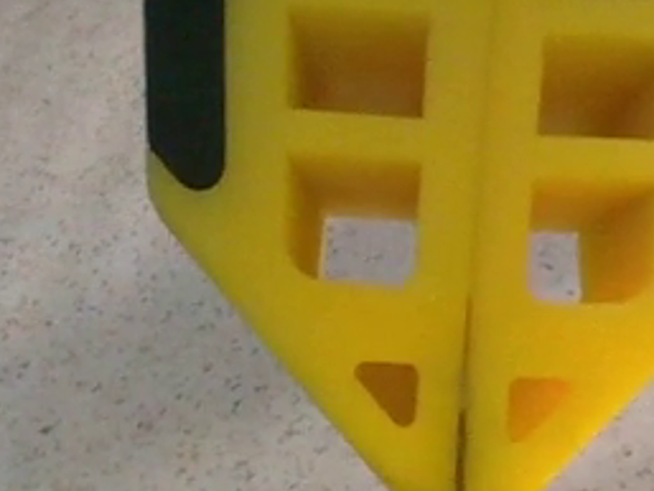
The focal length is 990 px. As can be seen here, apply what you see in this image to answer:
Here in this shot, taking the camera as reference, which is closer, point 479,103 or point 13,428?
point 479,103

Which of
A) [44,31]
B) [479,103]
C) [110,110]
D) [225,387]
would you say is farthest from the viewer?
[44,31]

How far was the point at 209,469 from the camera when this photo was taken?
32.5 centimetres

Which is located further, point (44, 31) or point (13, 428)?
point (44, 31)

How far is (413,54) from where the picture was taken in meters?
0.080

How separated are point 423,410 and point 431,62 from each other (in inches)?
1.12

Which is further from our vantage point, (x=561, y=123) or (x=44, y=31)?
(x=44, y=31)

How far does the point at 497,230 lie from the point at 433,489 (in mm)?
23

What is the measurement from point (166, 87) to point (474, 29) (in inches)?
0.93

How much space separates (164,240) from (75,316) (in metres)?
0.045

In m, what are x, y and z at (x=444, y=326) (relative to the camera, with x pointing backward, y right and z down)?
(-0.080, 0.010, 0.007)

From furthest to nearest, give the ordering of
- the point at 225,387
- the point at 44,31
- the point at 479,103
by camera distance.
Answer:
the point at 44,31 > the point at 225,387 > the point at 479,103

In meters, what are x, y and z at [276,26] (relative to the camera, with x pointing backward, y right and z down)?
(-0.075, -0.004, -0.016)

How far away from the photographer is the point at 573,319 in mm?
79

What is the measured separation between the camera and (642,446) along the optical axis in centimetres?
28.4

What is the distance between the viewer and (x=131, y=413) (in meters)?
0.351

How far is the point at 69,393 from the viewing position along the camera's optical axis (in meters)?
0.365

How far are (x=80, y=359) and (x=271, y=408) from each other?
3.26 inches

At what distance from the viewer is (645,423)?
28.8 cm

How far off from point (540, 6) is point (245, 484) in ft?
0.868

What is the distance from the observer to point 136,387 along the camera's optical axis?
35.8 centimetres

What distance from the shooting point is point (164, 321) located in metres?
0.377

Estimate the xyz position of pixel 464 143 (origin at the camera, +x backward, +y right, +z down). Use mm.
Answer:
(-76, 11, -8)
